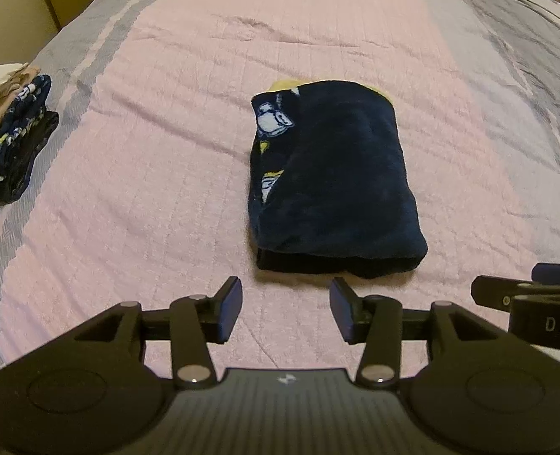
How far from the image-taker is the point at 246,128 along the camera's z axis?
48.7cm

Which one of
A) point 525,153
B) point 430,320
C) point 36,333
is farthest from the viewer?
point 525,153

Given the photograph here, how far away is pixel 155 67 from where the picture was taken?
0.558 m

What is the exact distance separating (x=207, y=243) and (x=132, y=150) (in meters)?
0.225

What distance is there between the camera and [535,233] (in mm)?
407

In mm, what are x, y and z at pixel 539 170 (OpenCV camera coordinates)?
(530, -112, 465)

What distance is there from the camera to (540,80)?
0.572 metres

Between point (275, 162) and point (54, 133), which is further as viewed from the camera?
point (54, 133)

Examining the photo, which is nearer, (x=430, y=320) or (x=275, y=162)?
(x=430, y=320)

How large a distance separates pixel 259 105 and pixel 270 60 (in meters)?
0.224

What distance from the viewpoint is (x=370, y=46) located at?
1.934ft

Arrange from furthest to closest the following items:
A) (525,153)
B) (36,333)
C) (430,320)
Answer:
(525,153), (36,333), (430,320)

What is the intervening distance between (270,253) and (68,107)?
54.2 cm

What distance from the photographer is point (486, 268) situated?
384mm

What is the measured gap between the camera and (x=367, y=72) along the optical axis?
0.551m

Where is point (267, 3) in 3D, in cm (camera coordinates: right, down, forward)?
(-3.7, -57.7, 65.4)

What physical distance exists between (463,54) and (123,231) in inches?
33.38

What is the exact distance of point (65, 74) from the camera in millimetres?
555

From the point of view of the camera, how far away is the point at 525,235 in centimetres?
40.5

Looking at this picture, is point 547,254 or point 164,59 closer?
point 547,254

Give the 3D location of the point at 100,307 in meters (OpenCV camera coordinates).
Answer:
(-0.237, 0.108, 0.354)

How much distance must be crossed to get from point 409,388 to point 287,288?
1.039 ft

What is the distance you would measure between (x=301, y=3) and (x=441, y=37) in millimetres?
384
